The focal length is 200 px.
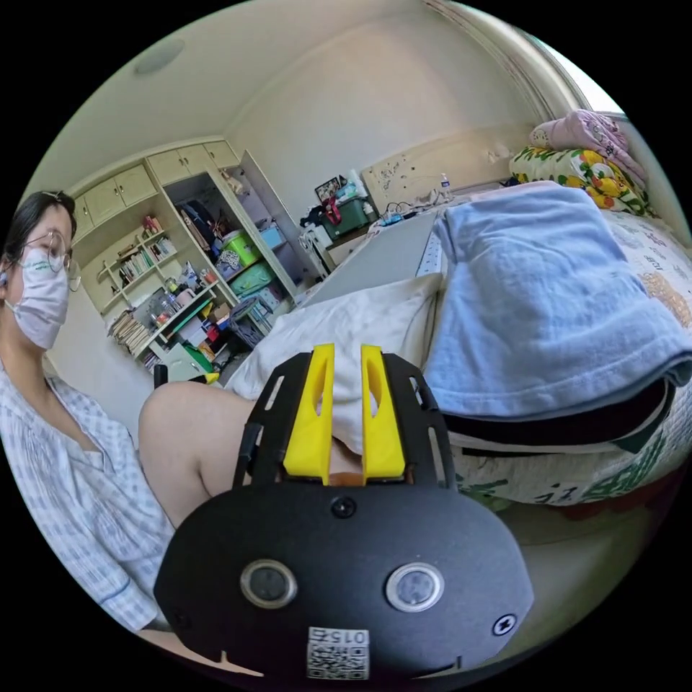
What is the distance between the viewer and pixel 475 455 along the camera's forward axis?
19.0 centimetres

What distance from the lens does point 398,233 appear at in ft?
3.67

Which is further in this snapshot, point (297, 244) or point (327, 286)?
point (297, 244)

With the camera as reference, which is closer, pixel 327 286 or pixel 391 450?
pixel 391 450

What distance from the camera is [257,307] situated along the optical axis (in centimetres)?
224.2

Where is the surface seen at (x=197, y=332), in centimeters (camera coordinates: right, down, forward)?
(-190.3, -26.7, 214.8)

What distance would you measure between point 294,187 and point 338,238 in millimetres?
1098

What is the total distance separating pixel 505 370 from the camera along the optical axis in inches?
6.13

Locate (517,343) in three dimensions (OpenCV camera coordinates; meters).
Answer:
(0.158, -0.010, 0.151)

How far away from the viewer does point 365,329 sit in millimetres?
405

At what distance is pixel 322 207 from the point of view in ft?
7.03

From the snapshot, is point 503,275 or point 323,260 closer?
point 503,275

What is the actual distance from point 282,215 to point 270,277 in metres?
1.03

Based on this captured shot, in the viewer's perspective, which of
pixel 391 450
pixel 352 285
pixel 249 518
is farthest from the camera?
pixel 352 285

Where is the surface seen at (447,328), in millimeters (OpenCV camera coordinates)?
(116, -30, 222)

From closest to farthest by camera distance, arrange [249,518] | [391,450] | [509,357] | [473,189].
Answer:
[249,518] → [391,450] → [509,357] → [473,189]

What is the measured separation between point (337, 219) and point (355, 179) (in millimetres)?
580

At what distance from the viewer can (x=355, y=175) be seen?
1928 millimetres

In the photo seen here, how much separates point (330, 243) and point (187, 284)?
1.95 m

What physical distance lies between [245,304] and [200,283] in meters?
0.86

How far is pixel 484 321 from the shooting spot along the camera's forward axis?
19.1cm

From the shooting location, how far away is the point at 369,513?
43mm

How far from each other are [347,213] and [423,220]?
1.32 m
